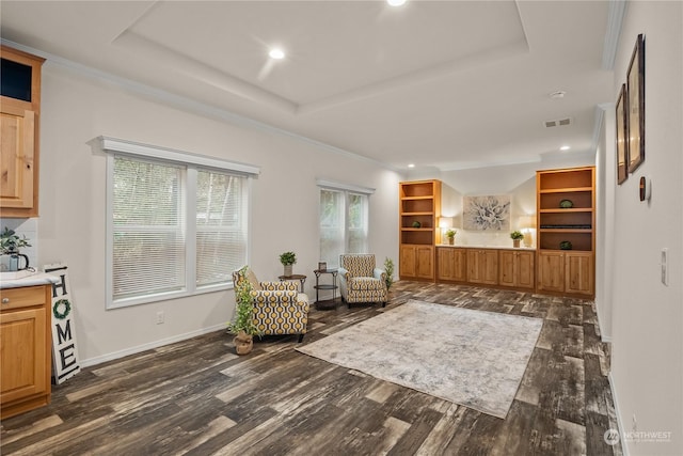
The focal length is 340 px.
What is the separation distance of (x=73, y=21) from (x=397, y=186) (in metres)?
6.62

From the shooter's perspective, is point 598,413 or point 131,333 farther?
point 131,333

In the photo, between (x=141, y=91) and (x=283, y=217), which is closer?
(x=141, y=91)

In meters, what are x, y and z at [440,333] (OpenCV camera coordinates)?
(1.19, 1.28, 4.12)

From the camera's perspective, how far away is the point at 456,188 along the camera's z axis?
7.95 metres

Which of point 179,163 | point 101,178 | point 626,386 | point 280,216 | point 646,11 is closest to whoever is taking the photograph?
point 646,11

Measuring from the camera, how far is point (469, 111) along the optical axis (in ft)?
13.8

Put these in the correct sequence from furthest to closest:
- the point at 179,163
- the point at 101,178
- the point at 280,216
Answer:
the point at 280,216 → the point at 179,163 → the point at 101,178

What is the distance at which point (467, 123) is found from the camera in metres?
4.69

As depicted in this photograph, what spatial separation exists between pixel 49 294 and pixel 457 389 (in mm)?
3171

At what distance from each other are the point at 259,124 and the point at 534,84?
3307 millimetres

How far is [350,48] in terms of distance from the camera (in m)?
2.94

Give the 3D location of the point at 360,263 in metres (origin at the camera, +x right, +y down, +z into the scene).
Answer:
(0.33, 0.63, 6.08)

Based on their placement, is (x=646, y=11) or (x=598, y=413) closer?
(x=646, y=11)

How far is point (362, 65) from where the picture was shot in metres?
3.24

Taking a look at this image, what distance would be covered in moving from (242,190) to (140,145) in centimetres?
137

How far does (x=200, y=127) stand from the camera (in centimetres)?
402

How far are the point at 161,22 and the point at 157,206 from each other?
1.85 metres

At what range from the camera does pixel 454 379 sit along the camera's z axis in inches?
115

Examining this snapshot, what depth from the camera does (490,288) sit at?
7.05 meters

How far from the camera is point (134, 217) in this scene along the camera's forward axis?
3.54 m

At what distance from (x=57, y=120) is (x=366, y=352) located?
140 inches

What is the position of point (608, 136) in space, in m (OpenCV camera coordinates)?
(2.94, -1.01, 3.75)
